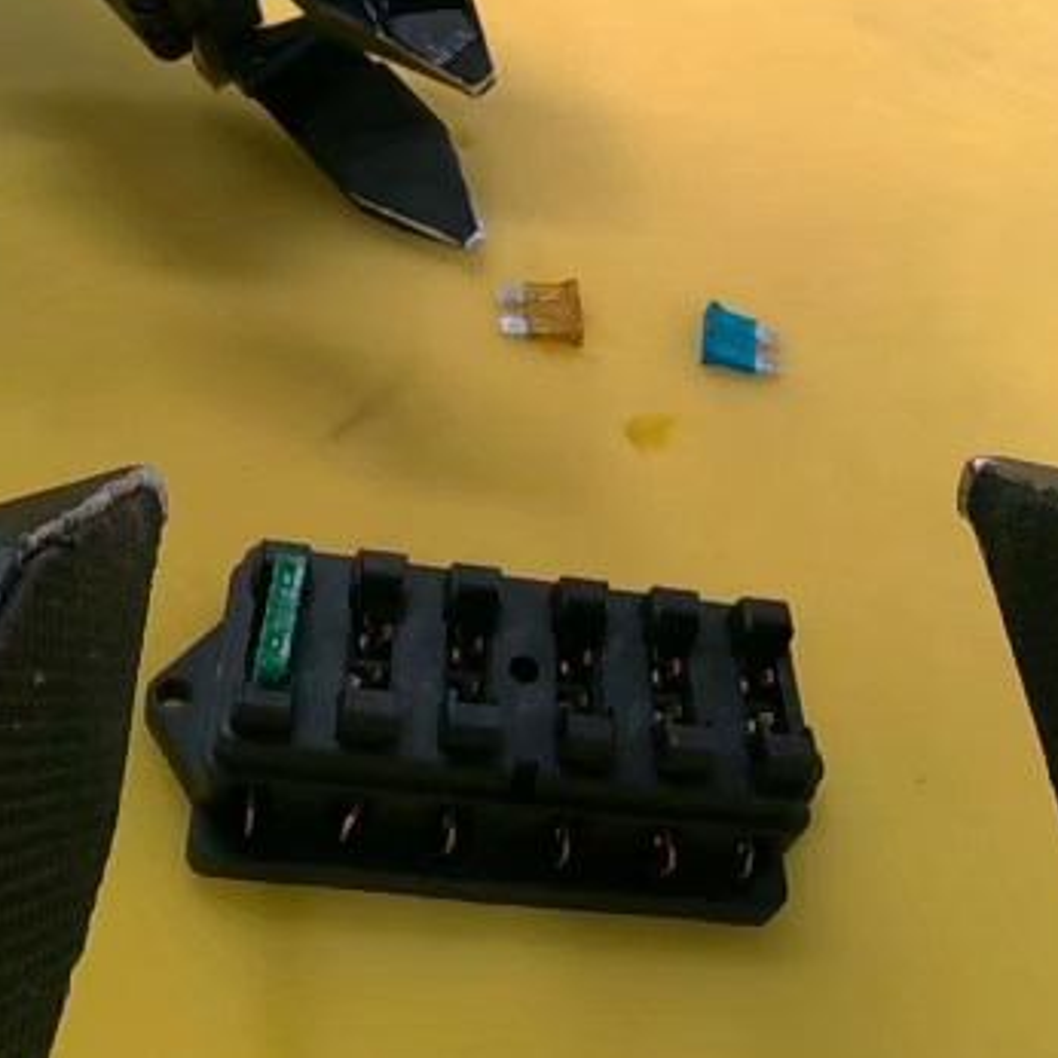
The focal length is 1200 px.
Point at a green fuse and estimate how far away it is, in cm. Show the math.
Position in the image: (288, 567)
Edges: (267, 686), (289, 554)
Apparent size = √((289 - 267)² + (686 - 554)²) = 134 px
True size ≈ 2.0 cm
Distance from the camera = focal length × true size / apparent size = 1200 × 2.0 / 134 = 17.9 cm
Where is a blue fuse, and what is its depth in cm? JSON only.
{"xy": [738, 344], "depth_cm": 28.1}
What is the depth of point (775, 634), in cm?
19.1
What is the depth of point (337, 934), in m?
0.181
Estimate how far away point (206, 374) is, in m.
0.251
